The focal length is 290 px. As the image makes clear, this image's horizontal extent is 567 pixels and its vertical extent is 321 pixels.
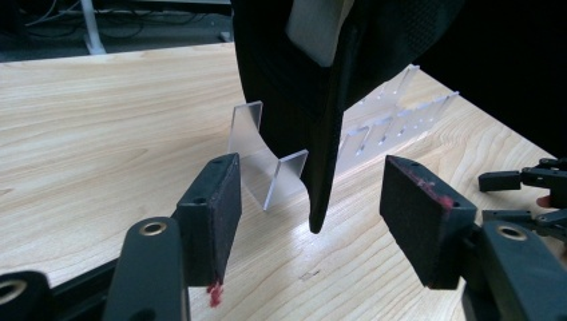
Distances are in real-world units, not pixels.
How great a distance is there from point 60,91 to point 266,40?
8.98 inches

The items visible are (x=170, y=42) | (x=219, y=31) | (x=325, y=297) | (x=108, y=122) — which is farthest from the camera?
(x=219, y=31)

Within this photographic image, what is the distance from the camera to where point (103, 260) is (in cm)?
19.8

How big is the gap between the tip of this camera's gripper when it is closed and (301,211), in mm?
157

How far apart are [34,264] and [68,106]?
6.50 inches

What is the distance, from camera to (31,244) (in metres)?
0.19

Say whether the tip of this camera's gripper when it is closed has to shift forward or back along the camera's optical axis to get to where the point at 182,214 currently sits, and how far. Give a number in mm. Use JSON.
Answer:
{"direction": "back", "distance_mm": 42}

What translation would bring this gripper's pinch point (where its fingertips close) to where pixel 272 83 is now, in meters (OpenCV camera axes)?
(-0.019, -0.069, 0.117)

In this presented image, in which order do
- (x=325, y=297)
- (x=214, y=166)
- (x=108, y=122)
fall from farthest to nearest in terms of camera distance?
(x=108, y=122) > (x=325, y=297) > (x=214, y=166)

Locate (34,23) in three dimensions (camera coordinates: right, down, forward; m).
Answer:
(-1.241, -0.683, 1.435)

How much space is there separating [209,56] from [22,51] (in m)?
1.46

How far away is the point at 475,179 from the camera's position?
0.36m

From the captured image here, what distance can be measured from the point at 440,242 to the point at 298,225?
7.44 inches

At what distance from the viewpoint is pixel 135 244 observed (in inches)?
2.41

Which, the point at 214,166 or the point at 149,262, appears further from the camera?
the point at 214,166

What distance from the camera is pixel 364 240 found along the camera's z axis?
10.28 inches

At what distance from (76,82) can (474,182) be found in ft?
1.56

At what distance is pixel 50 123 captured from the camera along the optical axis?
26.5 cm

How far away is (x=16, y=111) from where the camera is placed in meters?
0.27

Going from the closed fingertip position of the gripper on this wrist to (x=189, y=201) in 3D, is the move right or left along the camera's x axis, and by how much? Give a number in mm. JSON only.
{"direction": "left", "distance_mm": 33}

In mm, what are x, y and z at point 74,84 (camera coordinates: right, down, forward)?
(-224, -81, 308)

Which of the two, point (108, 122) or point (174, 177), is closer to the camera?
point (174, 177)

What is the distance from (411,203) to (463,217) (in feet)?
0.05

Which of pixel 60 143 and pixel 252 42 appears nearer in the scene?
pixel 252 42

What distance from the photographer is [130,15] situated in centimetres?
183.7

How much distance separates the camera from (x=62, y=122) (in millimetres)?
270

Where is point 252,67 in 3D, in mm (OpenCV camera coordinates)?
(-27, -78, 244)
